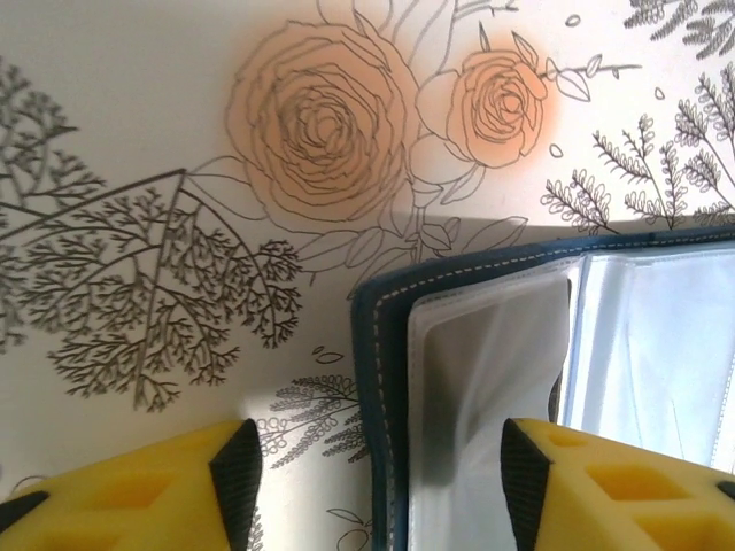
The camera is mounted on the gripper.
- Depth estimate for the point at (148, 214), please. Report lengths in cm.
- ~8.1 centimeters
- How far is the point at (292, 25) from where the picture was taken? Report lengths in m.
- ~0.083 meters
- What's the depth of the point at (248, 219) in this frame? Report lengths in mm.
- ~88 millimeters
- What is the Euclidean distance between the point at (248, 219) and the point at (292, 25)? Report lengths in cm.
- ~3.7 centimeters
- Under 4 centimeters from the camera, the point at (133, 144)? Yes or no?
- no
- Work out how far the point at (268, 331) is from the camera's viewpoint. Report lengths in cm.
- ~9.5 centimeters
